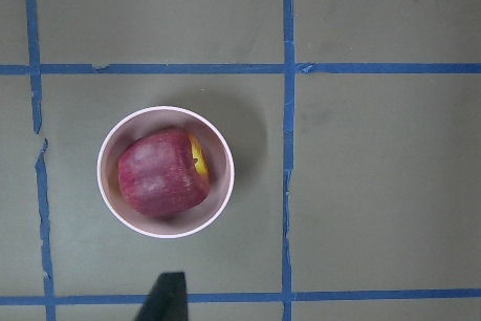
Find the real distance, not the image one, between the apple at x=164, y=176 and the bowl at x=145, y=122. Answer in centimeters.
Approx. 6.4 centimeters
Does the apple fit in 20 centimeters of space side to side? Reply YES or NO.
YES
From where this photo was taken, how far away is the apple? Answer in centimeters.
Approx. 42.6 centimeters
